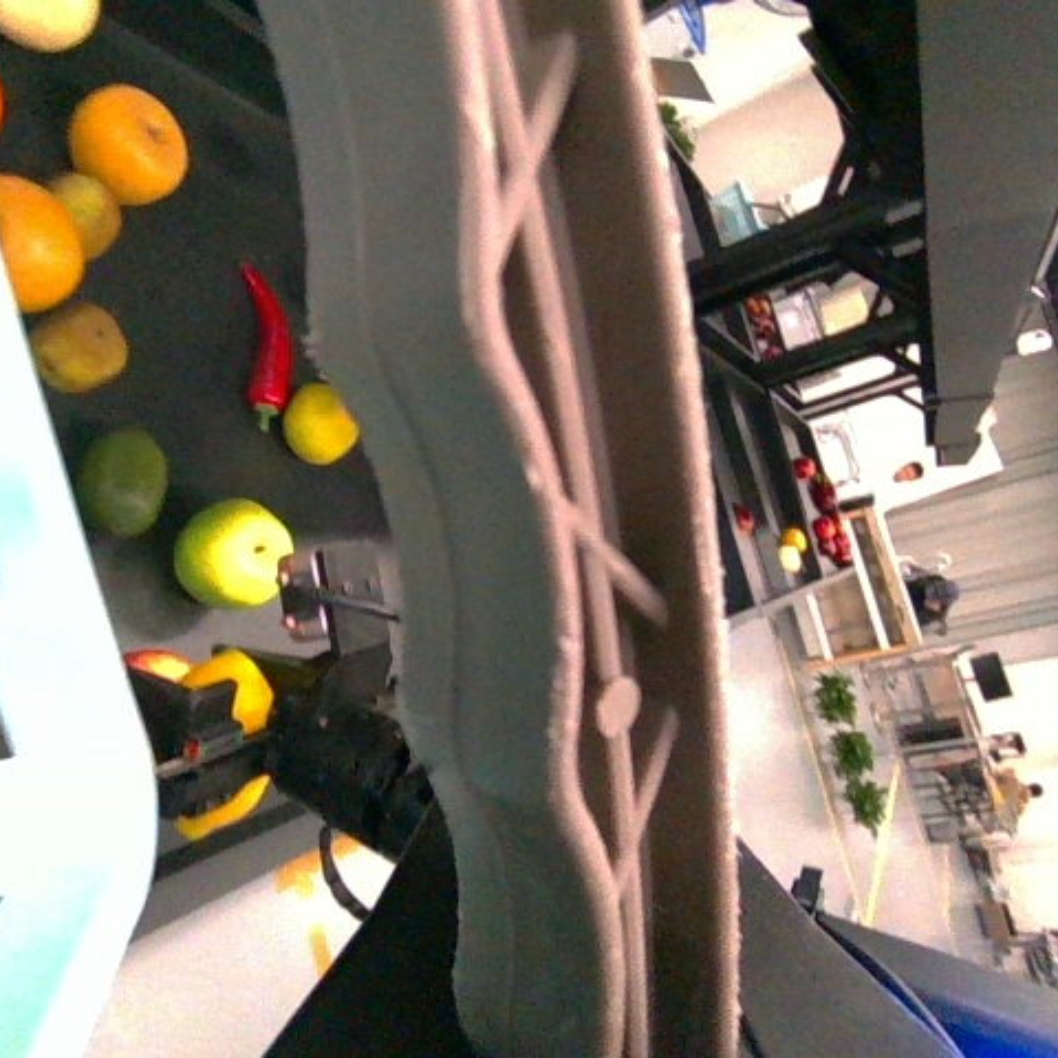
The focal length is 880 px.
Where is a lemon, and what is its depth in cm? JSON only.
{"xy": [322, 430], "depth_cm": 74.4}
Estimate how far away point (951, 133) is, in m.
0.566
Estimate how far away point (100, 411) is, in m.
0.606
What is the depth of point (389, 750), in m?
0.393
